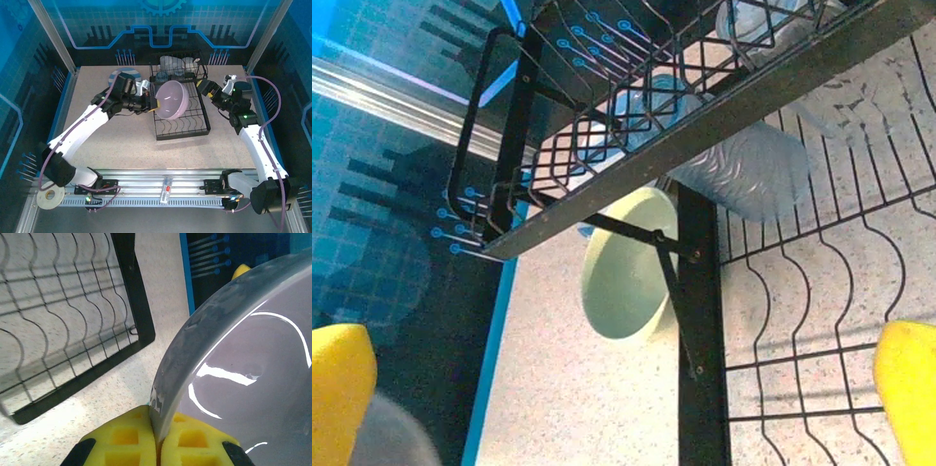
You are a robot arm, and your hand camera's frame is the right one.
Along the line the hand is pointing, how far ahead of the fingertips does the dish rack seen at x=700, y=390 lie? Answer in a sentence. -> Along the gripper's pointing direction, the dish rack seen at x=700, y=390 lies ahead of the fingertips by 0.197 m.
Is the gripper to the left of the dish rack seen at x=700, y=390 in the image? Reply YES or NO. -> YES.
